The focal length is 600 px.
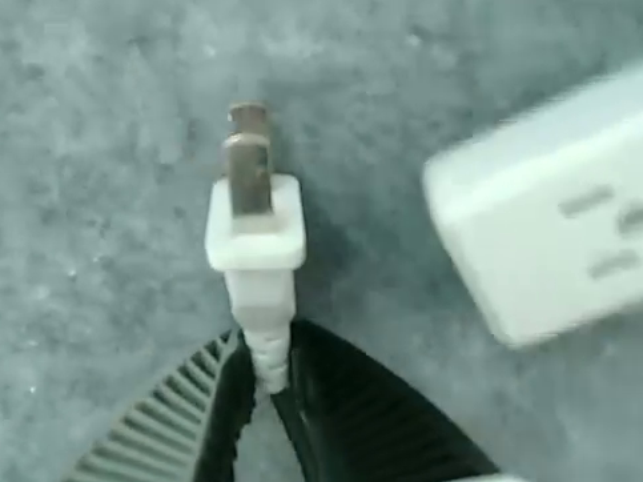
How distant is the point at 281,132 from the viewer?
4.34 inches

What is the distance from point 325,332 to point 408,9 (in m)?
0.062

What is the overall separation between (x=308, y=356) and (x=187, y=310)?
0.031 metres

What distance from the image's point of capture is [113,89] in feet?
0.346

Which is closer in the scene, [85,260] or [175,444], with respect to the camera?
[175,444]

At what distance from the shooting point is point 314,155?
0.112 metres

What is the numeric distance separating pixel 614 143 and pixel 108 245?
9.2 centimetres

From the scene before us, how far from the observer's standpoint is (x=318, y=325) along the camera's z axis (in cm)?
13.1

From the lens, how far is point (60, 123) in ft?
0.358

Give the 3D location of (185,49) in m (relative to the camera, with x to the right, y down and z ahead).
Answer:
(-0.023, -0.032, 0.102)

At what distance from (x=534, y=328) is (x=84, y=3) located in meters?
0.093

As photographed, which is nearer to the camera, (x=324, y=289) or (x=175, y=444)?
(x=175, y=444)

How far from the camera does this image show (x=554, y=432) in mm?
138

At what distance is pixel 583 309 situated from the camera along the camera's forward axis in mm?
102

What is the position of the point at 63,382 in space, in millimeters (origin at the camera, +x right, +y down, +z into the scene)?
(-59, 33, 140)

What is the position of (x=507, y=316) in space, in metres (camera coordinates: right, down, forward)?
(0.031, 0.013, 0.104)

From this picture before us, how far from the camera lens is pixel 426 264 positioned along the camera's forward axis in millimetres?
122

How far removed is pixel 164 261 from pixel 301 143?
3.7cm

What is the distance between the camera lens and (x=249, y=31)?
100mm
